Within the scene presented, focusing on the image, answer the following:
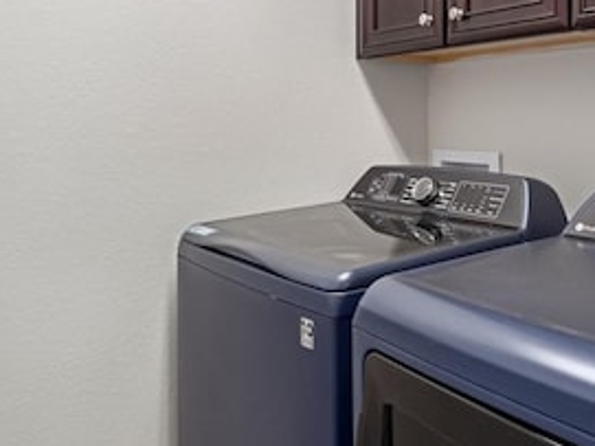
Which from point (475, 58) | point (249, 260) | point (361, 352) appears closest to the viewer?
point (361, 352)

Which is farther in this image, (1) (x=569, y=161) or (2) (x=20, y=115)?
(1) (x=569, y=161)

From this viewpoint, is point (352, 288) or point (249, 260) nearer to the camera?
point (352, 288)

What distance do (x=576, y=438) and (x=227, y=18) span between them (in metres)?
1.37

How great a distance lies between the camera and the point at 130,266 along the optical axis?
1686 mm

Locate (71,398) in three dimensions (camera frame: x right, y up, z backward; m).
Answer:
(-0.58, -0.44, -1.65)

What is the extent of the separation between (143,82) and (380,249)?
0.78m

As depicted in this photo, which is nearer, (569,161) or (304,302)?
(304,302)

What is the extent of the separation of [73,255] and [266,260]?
58 cm

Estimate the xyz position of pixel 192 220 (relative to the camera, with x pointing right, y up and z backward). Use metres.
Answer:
(-0.30, 0.01, -1.77)

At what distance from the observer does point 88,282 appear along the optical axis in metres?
1.63

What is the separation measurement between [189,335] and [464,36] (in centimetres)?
104

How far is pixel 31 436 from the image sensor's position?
160cm

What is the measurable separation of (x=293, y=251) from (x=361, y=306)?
27 cm

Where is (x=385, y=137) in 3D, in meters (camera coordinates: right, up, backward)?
(0.29, 0.30, -2.12)

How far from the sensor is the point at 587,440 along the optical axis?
2.52 ft

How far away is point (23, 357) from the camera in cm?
156

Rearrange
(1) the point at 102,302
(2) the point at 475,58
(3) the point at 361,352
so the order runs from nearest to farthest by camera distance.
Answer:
(3) the point at 361,352
(1) the point at 102,302
(2) the point at 475,58

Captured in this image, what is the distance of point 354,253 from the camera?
1.28 metres

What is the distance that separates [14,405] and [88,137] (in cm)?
68

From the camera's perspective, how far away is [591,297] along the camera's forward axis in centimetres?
96

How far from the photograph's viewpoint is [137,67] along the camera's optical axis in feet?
5.28

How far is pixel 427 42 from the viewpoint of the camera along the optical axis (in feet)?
5.67
